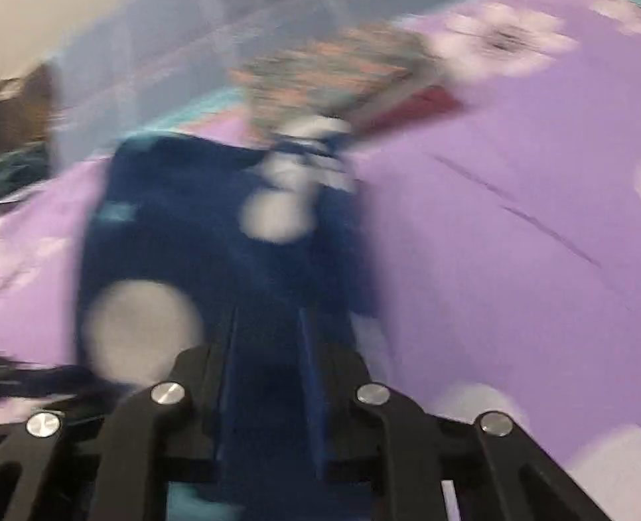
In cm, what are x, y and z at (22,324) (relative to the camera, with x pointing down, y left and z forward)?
(9.3, 36.8, 41.0)

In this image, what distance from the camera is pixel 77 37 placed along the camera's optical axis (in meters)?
1.001

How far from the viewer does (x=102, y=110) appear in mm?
972

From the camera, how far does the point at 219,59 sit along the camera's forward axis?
0.927m

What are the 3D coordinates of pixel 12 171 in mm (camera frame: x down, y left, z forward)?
(-261, 972, 1004)

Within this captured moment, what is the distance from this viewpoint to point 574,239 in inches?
7.88

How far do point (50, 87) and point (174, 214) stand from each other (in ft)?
4.230

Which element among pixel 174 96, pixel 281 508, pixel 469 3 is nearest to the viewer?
pixel 281 508

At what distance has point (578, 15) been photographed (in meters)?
0.469

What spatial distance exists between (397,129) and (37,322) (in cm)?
45.8

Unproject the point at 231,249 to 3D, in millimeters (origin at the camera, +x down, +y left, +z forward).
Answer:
(-5, 45, 204)

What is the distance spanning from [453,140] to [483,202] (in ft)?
0.299

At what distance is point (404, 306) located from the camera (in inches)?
9.08

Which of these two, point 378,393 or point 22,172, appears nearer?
point 378,393

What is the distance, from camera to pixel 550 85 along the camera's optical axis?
1.103 ft

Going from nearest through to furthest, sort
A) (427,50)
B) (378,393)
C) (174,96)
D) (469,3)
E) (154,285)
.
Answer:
(378,393) < (154,285) < (427,50) < (469,3) < (174,96)

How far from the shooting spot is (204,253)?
0.204 m

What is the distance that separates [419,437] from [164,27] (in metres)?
1.195

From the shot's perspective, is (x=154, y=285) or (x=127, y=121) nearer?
(x=154, y=285)

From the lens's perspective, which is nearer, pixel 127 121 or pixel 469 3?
pixel 469 3

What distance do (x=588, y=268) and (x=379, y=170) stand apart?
0.644ft

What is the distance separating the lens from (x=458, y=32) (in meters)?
0.575

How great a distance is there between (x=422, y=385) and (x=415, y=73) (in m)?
0.295
